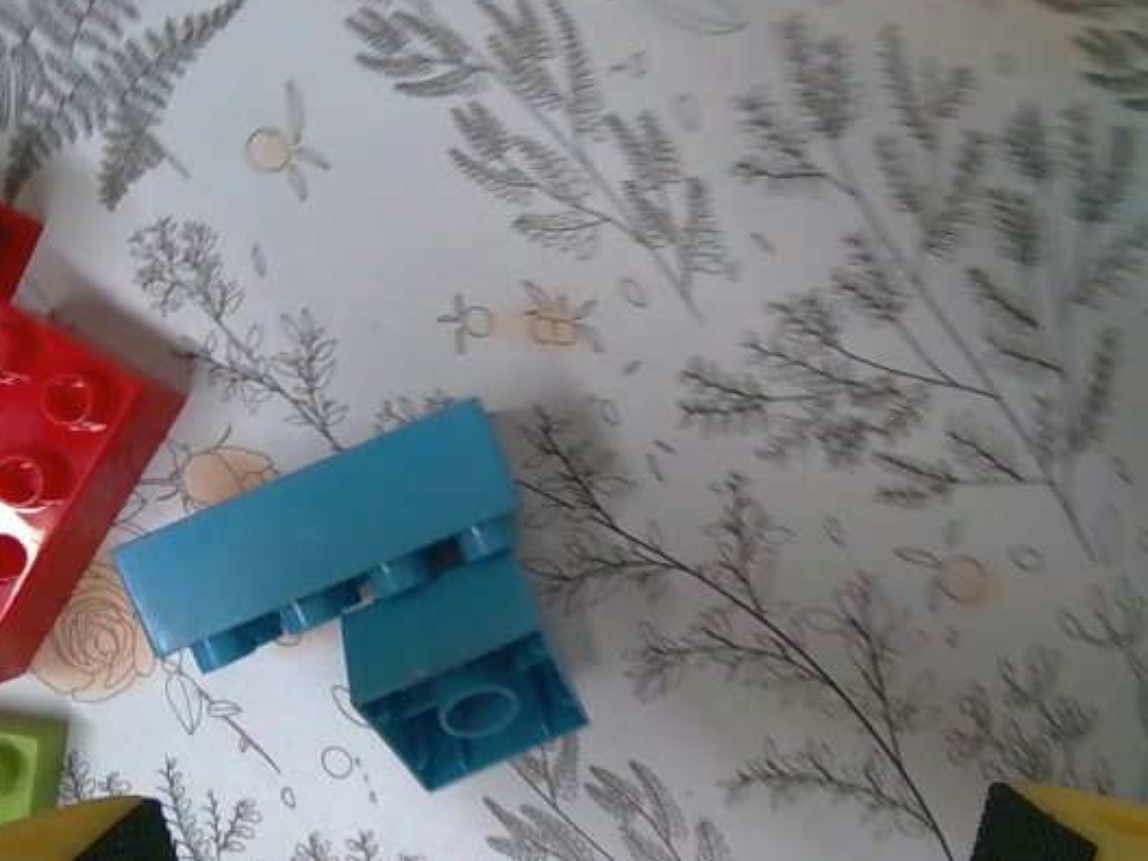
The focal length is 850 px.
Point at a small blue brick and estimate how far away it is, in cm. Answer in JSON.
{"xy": [455, 672], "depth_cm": 14.0}
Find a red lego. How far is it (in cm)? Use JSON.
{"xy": [33, 433], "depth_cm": 14.4}
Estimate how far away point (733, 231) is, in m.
0.166
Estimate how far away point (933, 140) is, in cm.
16.6
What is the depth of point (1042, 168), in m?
0.167
